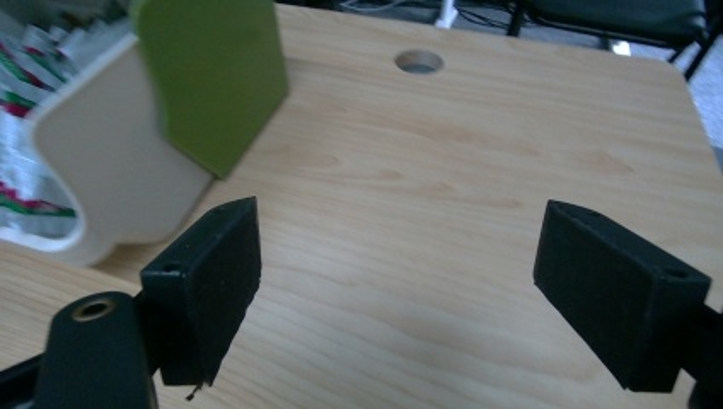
Is distance camera to the surface at (311, 190) smaller than 200 mm? no
how far between the white box at (94, 161) and the surface at (121, 276)
[millimeters] 88
